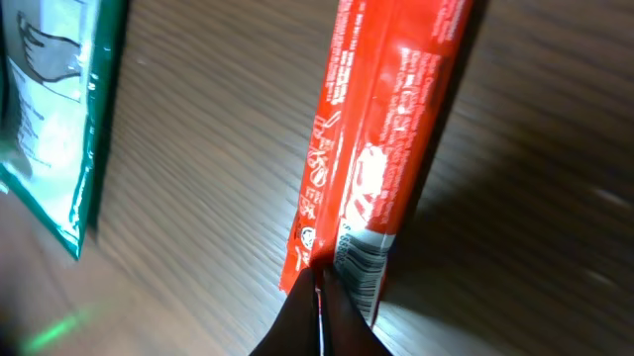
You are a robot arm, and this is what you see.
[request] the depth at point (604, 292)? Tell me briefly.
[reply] Somewhere near 6.9cm.
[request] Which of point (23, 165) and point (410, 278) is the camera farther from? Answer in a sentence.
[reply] It would be point (23, 165).
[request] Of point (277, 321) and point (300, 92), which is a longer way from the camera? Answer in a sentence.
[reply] It's point (300, 92).
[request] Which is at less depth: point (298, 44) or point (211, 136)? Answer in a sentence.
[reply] I'd say point (298, 44).
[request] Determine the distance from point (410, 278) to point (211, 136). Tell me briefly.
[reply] 7.9cm or so.
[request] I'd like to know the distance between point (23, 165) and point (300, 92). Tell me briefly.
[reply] Around 15.0cm.
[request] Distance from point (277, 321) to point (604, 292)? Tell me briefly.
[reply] About 7.0cm, straight-line.
